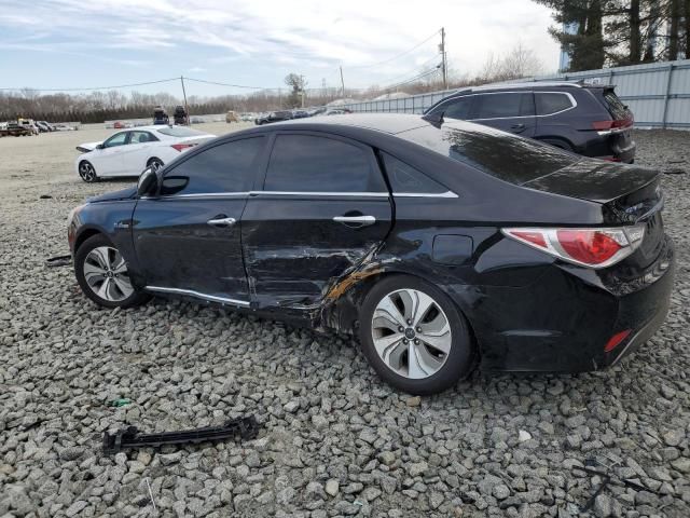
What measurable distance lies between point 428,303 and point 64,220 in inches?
329

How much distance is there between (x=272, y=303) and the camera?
3.65 meters

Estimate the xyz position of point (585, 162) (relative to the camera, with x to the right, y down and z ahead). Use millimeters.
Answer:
(1524, -610, 3455)

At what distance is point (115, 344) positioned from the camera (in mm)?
4141

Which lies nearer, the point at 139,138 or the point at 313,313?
the point at 313,313

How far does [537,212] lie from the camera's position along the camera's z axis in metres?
2.66

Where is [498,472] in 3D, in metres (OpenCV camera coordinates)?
(0.72, 1.00, 2.56)

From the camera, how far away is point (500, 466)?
8.53 ft

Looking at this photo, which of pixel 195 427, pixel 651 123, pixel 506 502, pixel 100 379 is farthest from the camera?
pixel 651 123

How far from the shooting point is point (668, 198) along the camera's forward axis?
313 inches

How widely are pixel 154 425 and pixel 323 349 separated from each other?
1.24m

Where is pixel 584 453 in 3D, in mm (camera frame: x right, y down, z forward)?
(1160, 941, 2643)

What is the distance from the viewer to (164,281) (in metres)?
4.28

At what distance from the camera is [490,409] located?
9.98 ft

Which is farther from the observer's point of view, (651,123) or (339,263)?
(651,123)

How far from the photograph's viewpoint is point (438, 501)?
7.91 feet

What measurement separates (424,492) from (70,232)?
4.00m

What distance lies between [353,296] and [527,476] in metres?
1.34

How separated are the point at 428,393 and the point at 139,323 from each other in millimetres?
2595

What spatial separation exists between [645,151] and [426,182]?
12.2 m

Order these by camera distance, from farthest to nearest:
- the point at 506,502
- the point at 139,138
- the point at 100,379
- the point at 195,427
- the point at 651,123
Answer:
the point at 651,123
the point at 139,138
the point at 100,379
the point at 195,427
the point at 506,502

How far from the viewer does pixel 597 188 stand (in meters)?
2.83

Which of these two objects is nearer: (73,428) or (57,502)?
(57,502)
